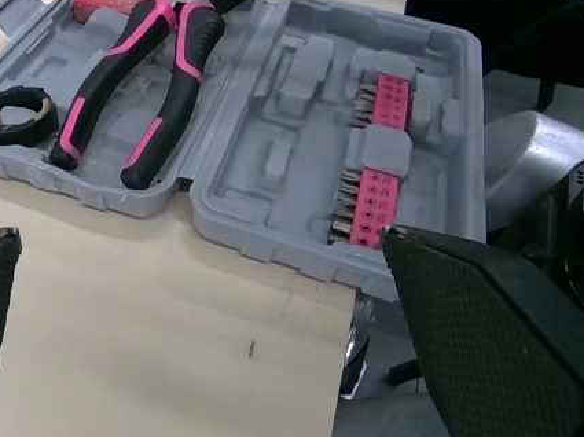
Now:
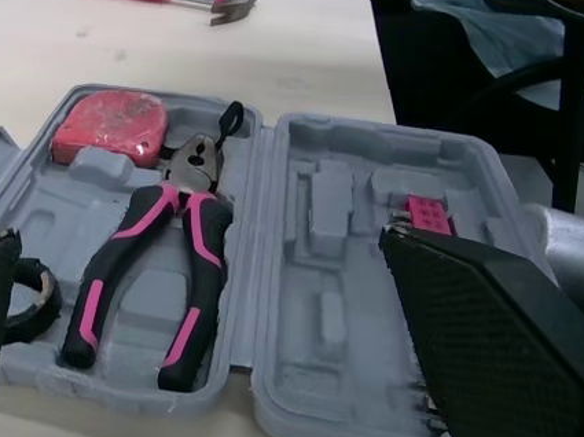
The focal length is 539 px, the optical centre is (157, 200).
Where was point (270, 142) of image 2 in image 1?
[267, 15]
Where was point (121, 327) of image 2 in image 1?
[104, 150]
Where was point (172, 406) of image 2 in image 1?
[123, 196]
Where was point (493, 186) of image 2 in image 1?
[466, 73]
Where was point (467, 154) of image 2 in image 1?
[453, 45]
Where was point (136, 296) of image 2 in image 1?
[120, 126]
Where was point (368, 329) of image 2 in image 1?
[308, 172]
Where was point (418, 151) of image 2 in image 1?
[407, 39]
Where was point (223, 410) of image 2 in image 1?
[172, 217]
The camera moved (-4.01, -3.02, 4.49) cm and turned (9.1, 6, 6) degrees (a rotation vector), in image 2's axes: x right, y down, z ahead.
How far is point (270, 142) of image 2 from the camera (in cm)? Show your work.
Match in image 1: (267, 15)
Lens distortion: small
With the camera's turn undone = (267, 15) rotated by (-9.1, -6, -6) degrees = (192, 101)
Parallax in x = 192 − 270 = -78 px
Pixels from centre = 192 − 157 = 35 px
Depth = (focal length × move right − pixels from centre × move ahead) / parallax = (539 × (-4.01) − 35 × 4.49) / (-78) = (-2161.39 − 157.15) / (-78) = -2318.54 / (-78) = 29.7 cm
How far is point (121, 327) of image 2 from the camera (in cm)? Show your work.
Match in image 1: (104, 150)
Lens distortion: small
With the camera's turn undone = (104, 150) rotated by (-9.1, -6, -6) degrees = (46, 245)
Parallax in y = 245 − 327 = -82 px
Pixels from centre = 245 − 200 = 45 px
Depth = (focal length × move down − pixels from centre × move ahead) / parallax = (539 × (-3.02) − 45 × 4.49) / (-82) = (-1627.78 − 202.05) / (-82) = -1829.83 / (-82) = 22.3 cm
